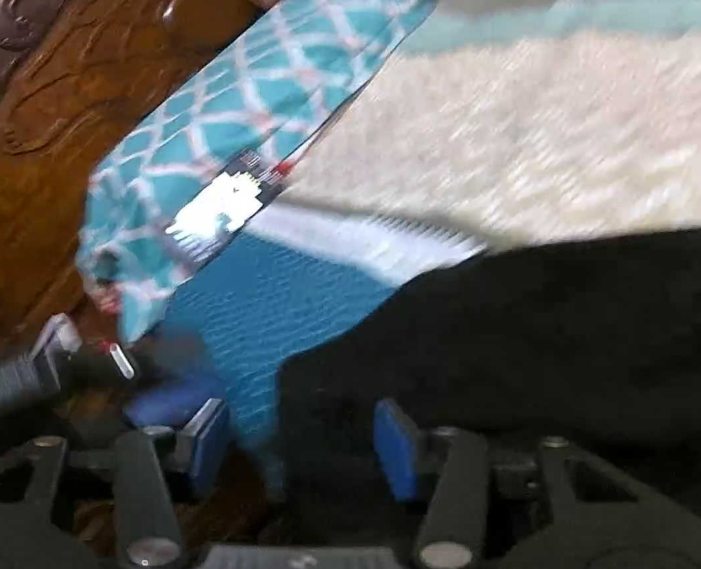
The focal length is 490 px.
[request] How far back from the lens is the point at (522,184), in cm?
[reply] 33.0 centimeters
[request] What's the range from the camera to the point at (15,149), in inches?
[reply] 27.6 inches
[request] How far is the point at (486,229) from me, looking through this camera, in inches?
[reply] 12.7 inches
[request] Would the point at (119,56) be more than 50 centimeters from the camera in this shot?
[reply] yes
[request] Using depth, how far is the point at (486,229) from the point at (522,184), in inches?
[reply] 1.8 inches
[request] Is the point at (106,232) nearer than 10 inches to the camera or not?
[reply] no
